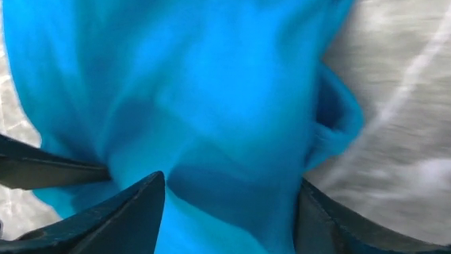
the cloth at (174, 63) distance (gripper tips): 0.058m
